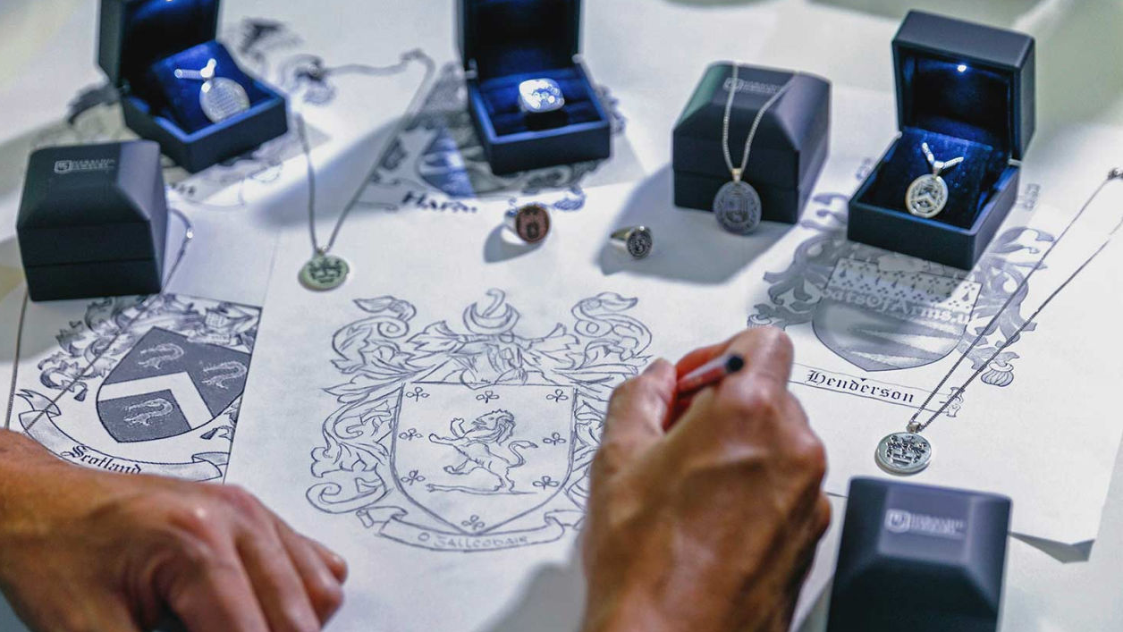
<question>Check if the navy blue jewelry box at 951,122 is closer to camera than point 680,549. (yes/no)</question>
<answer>No</answer>
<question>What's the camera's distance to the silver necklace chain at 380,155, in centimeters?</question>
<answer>Close to 103.0 centimeters.</answer>
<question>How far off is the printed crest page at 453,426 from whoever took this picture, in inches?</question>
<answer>The camera is 34.4 inches from the printed crest page at 453,426.</answer>
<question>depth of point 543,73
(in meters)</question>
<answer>Looks like 1.035 meters.</answer>
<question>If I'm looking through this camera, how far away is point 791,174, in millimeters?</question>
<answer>It's 942 millimeters away.</answer>
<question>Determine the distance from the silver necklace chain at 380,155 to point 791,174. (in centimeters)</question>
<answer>roughly 21.1 centimeters</answer>
